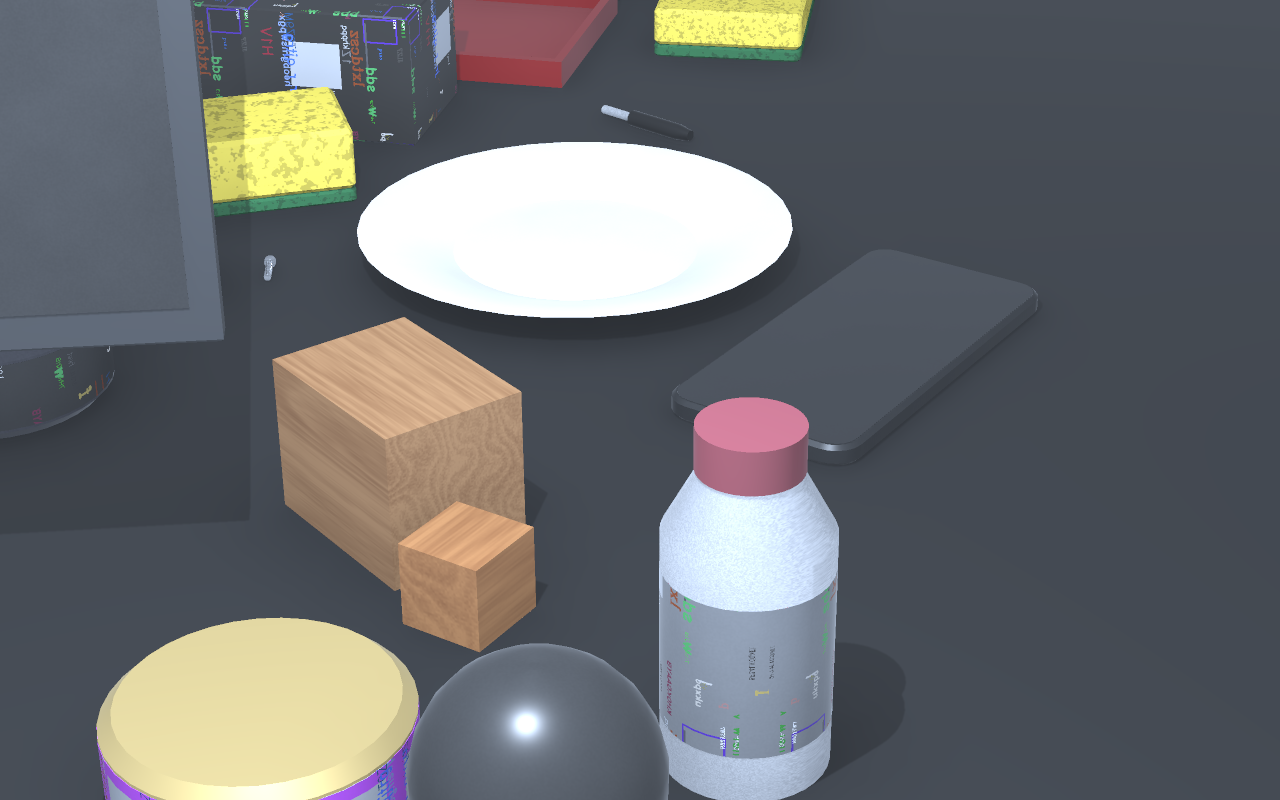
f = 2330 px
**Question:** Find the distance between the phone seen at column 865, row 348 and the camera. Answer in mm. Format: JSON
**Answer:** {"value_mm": 859}

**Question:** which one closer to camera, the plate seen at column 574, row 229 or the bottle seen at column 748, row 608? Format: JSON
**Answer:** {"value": "bottle"}

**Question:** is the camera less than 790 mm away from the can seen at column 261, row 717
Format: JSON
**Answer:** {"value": true}

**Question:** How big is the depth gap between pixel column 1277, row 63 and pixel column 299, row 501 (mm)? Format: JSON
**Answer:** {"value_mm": 382}

